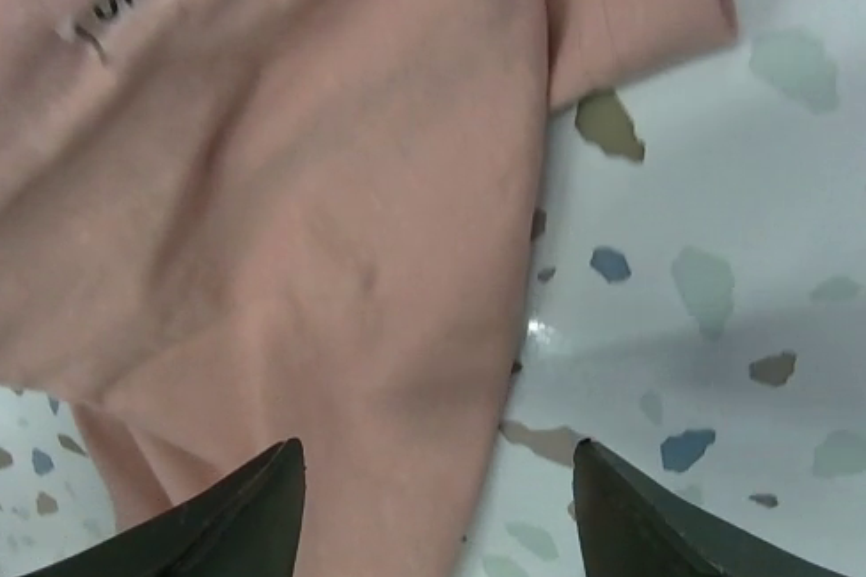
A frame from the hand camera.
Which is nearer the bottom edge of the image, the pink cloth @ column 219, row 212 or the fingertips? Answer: The fingertips are closer to the bottom edge than the pink cloth @ column 219, row 212.
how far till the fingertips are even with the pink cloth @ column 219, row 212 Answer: About 0.070 m along the axis.
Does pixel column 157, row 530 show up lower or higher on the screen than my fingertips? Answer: In the photo, pixel column 157, row 530 appears lower than the fingertips.
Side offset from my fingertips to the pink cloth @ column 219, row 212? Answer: My estimate is 0.059 m to the left.
